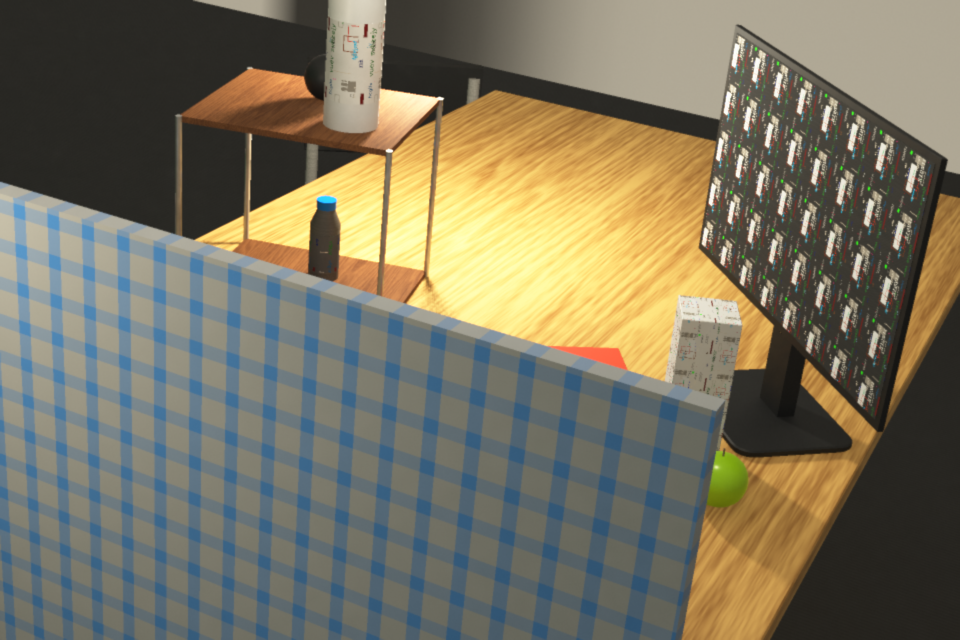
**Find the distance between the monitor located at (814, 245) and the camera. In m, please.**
approximately 1.83 metres

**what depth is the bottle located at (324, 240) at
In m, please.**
approximately 2.20 metres

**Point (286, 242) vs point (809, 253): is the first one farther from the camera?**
yes

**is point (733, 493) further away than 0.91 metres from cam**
yes

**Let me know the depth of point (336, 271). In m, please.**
approximately 2.24 metres

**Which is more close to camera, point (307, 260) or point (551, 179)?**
point (307, 260)

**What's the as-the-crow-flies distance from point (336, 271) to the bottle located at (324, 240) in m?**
approximately 0.06 metres

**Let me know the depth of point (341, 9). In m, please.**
approximately 1.94 metres

